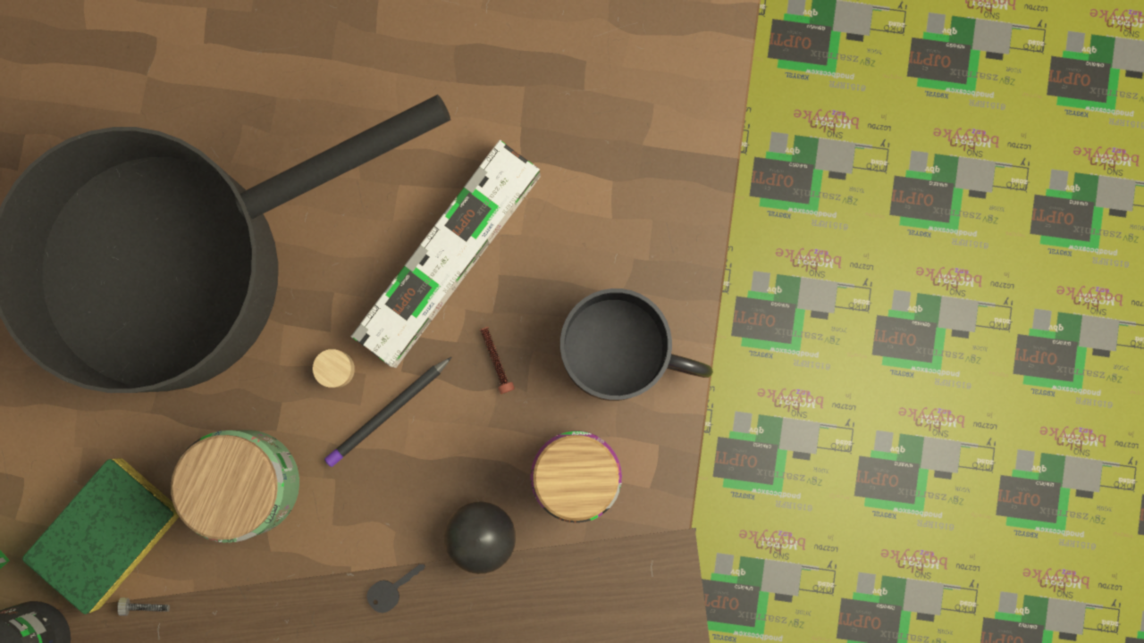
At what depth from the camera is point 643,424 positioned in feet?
4.582

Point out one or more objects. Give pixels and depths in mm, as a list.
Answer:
- ball (480, 538): 1334 mm
- cylinder (333, 368): 1377 mm

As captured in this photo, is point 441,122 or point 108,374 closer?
point 441,122

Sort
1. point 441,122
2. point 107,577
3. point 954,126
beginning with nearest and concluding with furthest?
point 441,122
point 107,577
point 954,126

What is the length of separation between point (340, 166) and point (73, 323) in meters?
0.285

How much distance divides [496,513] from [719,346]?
1.030m

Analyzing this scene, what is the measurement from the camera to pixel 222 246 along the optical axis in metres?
1.401

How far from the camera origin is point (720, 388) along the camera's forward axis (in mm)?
2336

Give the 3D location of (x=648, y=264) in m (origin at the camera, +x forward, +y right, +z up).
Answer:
(1.404, 0.062, 0.046)

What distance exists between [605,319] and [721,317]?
37.79 inches

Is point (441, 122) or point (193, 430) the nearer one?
point (441, 122)

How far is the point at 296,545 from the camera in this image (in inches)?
54.79

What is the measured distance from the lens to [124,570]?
1.355 metres

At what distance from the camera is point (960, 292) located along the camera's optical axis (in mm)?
2343

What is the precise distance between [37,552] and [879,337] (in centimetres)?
130.1

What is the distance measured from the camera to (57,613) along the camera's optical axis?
54.28 inches

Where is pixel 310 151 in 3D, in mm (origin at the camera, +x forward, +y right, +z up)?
(1410, -213, 139)

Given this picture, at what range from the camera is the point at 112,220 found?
1.403 metres
